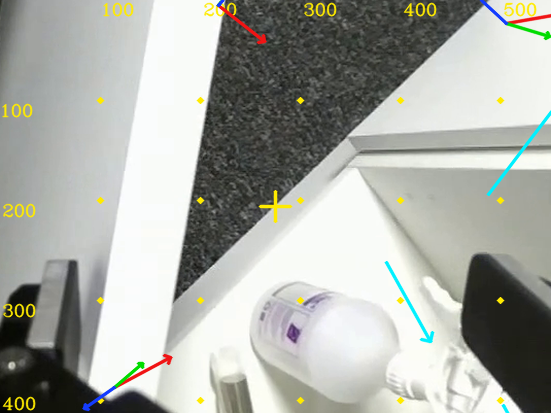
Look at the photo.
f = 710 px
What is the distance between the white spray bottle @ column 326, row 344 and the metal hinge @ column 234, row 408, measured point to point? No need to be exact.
141 mm.

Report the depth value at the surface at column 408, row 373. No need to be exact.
531 mm.

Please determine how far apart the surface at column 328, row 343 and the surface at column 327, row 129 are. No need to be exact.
382 mm.

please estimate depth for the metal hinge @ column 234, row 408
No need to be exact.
673 mm.

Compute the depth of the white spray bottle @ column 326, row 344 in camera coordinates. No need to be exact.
588 mm.

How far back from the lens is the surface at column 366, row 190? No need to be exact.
743 mm.

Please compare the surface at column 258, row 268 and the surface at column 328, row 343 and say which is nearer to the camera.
The surface at column 328, row 343.

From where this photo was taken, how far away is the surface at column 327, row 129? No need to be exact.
908 mm.

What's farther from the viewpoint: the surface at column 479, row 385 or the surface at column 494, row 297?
The surface at column 479, row 385.

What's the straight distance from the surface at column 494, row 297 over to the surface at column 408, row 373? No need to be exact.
384 mm.

